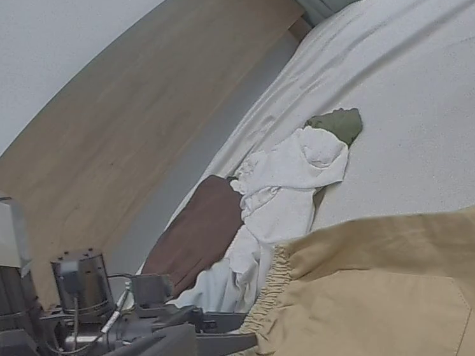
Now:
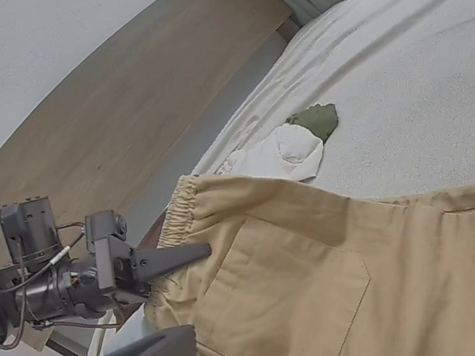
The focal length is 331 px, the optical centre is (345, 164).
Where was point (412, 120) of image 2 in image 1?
[443, 128]
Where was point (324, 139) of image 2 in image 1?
[349, 144]
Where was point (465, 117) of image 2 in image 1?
out of view
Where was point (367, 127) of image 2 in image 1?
[395, 132]
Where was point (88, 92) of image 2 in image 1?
[100, 89]
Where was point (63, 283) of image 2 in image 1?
moved
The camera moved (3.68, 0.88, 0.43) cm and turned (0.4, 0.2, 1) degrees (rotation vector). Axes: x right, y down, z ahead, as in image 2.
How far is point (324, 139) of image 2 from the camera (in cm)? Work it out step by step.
In image 1: (349, 144)
Lens distortion: small
Without the rotation = (349, 144) rotated by (-0.4, -0.2, -1) degrees = (348, 146)
Disparity in x = 348 - 324 = 24 px
Pixels from centre = 348 - 345 = 3 px
Depth = (focal length · move right - pixels from centre · move ahead) / disparity = (331 · 3.68 - 3 · 0.43) / 24 = (1218.08 - 1.29) / 24 = 1216.79 / 24 = 50.7 cm
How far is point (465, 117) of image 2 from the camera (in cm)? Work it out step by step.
In image 1: out of view, so can't triangulate
Depth by eye ≈ 32.3 cm
